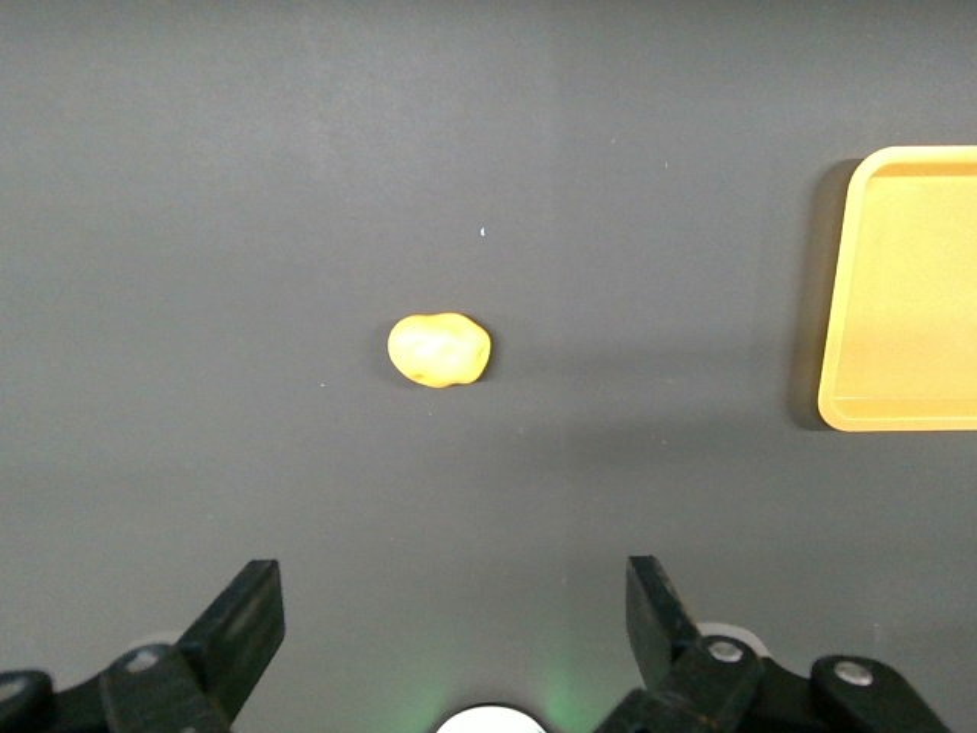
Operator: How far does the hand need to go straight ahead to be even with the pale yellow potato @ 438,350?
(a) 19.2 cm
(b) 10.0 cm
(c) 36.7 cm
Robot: c
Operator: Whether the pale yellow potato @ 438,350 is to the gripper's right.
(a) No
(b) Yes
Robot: a
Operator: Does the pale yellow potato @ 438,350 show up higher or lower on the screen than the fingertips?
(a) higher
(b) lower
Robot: a
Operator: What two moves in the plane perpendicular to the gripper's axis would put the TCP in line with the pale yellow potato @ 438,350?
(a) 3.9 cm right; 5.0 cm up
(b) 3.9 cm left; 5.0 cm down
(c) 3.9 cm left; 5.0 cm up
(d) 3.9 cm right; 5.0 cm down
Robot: c
